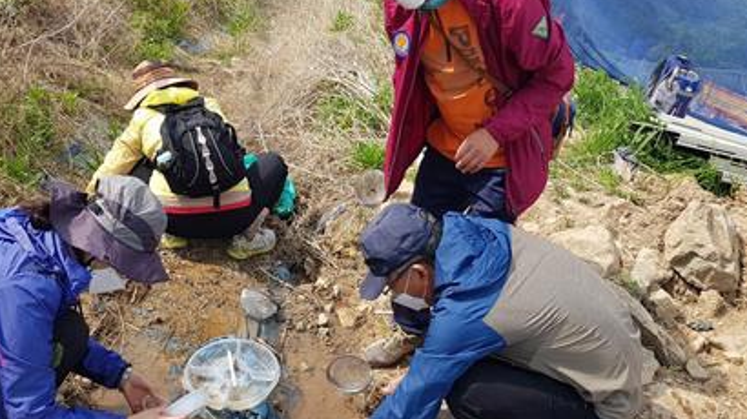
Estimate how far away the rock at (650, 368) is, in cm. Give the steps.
Edge pixels: (646, 348), (647, 384)
Real size ≈ 17.1 cm
Size in the image = √((647 - 646)² + (384 - 348)²) = 36 px
Focal length ≈ 730 px
Distance = focal length × real size / size in the image = 730 × 17.1 / 36 = 346.8 cm
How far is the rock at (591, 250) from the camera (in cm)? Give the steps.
Edge pixels: (555, 232), (618, 273)
Real size ≈ 39.6 cm
Size in the image = √((618 - 555)² + (273 - 232)²) = 75 px
Distance = focal length × real size / size in the image = 730 × 39.6 / 75 = 385.4 cm
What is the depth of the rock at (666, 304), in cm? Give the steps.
Edge pixels: (651, 291), (682, 322)
Real size ≈ 23.1 cm
Size in the image = √((682 - 651)² + (322 - 291)²) = 44 px
Distance = focal length × real size / size in the image = 730 × 23.1 / 44 = 383.2 cm
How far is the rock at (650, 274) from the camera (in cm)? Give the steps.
Edge pixels: (638, 251), (658, 287)
Real size ≈ 22.3 cm
Size in the image = √((658 - 638)² + (287 - 251)²) = 41 px
Distance = focal length × real size / size in the image = 730 × 22.3 / 41 = 397.0 cm
